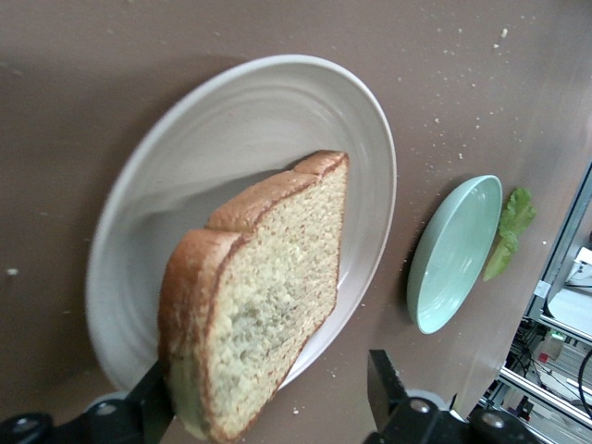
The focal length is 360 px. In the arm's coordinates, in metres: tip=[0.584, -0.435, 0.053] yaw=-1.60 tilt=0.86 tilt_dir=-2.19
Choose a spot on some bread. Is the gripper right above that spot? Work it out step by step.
Bread: at (250, 282)
Where the gripper would land: (270, 356)
Error right in the image ≈ -0.006 m
Error up in the image ≈ 0.047 m
Image right, in the arm's axes = (cos(yaw), sin(yaw)) = (cos(-1.60), sin(-1.60)) = (-0.029, -1.000)
Image up, in the arm's axes = (-sin(yaw), cos(yaw)) = (1.000, -0.029)
Move = error right × image right + error up × image up = -0.006 × (-0.029, -1.000) + 0.047 × (1.000, -0.029) = (0.047, 0.005) m
Goal = tip + move = (0.584, -0.435) + (0.047, 0.005) = (0.631, -0.430) m
Length of the move = √(0.047² + 0.005²) = 0.047 m
Lined up (within 0.02 m)? 0.047 ≥ 0.02, so no
